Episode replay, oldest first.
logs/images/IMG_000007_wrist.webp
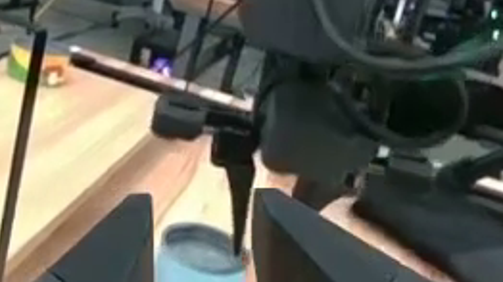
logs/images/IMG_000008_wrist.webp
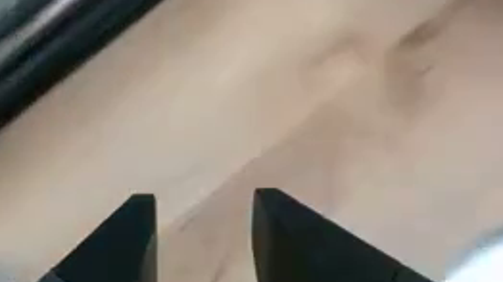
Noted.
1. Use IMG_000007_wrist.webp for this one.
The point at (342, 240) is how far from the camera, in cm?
8.7
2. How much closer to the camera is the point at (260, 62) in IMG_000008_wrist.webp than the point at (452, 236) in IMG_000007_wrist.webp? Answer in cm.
36.0
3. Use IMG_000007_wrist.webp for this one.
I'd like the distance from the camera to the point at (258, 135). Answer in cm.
38.4
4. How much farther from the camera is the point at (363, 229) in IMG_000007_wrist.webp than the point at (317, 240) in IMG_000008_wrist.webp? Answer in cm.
55.2
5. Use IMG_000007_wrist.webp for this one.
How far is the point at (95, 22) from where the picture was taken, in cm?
341.6
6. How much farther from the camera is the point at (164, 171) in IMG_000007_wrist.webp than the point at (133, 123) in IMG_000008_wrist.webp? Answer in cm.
34.3
